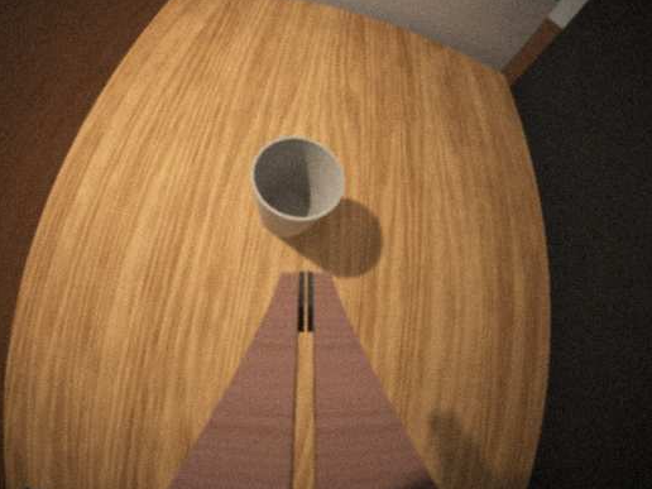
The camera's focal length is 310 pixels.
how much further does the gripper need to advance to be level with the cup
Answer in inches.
~9.7 inches
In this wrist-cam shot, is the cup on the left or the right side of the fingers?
Left
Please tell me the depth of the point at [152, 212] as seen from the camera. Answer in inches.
~13.1 inches
